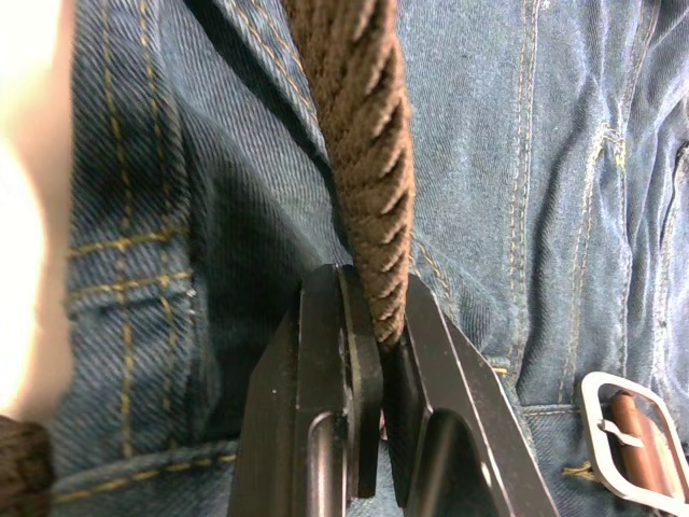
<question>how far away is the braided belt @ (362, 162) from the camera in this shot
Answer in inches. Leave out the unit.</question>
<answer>2.2</answer>
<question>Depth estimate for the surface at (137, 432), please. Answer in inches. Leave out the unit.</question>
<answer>3.0</answer>
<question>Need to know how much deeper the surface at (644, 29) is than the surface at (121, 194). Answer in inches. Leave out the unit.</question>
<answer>6.6</answer>
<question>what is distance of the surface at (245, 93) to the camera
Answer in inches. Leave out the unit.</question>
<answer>4.0</answer>
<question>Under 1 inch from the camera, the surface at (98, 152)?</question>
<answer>No</answer>
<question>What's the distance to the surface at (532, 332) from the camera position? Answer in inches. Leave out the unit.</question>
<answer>6.2</answer>
